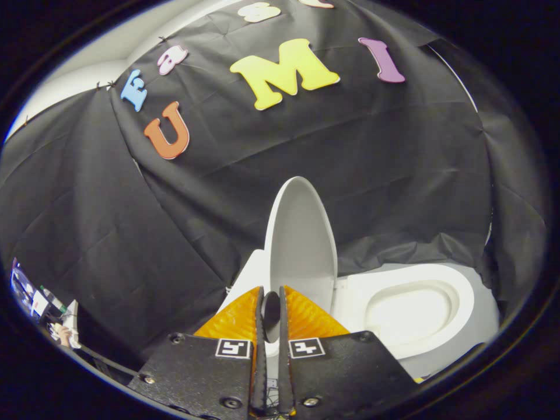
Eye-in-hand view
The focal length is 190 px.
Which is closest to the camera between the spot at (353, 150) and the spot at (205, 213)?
the spot at (353, 150)
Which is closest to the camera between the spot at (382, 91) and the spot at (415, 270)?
the spot at (415, 270)
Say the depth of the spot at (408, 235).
97.6 cm
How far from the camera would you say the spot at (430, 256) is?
86.0 cm
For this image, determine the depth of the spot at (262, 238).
120.2 cm
